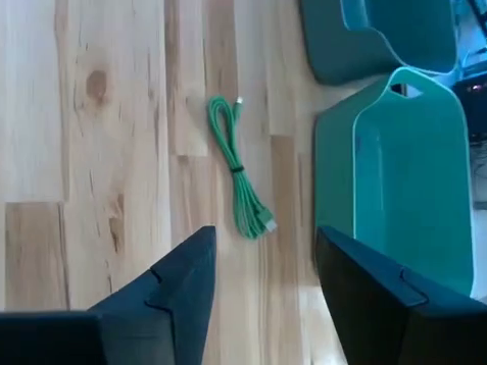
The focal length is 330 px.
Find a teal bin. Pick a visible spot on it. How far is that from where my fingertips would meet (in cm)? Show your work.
Where the fingertips would meet: at (271, 237), depth ≈ 10.9 cm
Teal bin: at (392, 195), depth ≈ 51.0 cm
Forward = object depth - fingertip depth = 51.0 - 10.9 = 40.1 cm
Right of the fingertips ≈ 22.7 cm
Down from the fingertips ≈ 0.3 cm
Distance = √(forward² + right² + down²) = √(40.1² + 22.7² + 0.3²) = 46.1 cm
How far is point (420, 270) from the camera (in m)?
0.469
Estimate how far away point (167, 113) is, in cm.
33.2
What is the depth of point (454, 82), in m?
2.571
